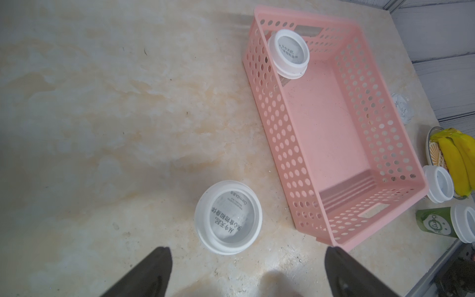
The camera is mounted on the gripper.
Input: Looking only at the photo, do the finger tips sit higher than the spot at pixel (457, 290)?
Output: Yes.
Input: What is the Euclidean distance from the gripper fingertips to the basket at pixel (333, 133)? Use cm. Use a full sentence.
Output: The gap from the gripper tips to the basket at pixel (333, 133) is around 33.1 cm.
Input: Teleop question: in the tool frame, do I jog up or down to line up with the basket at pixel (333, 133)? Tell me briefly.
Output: Move the gripper down.
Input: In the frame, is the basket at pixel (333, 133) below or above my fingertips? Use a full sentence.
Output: In the frame, the basket at pixel (333, 133) is above the fingertips.
